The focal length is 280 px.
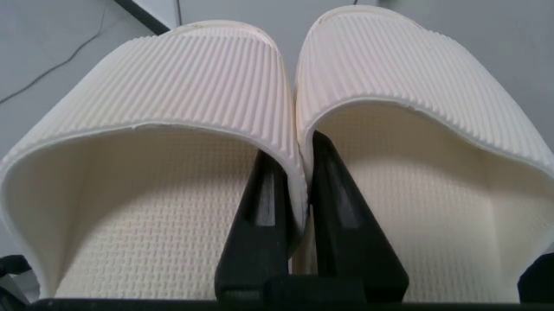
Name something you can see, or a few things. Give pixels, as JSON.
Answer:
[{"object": "white slippers", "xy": [286, 112]}]

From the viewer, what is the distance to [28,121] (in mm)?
797
